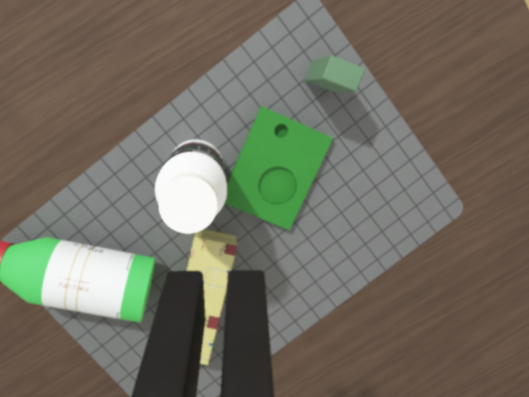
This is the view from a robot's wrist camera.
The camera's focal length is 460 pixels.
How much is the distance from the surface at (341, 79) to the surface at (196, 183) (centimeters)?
About 12.1 cm.

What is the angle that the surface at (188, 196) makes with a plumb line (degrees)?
About 90°.

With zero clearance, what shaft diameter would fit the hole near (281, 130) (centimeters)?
About 1.1 cm.

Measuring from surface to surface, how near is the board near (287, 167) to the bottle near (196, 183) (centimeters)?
About 0.5 cm.

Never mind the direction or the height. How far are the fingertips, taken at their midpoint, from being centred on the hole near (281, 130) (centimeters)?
About 6.1 cm.

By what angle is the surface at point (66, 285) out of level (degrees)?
About 8°.

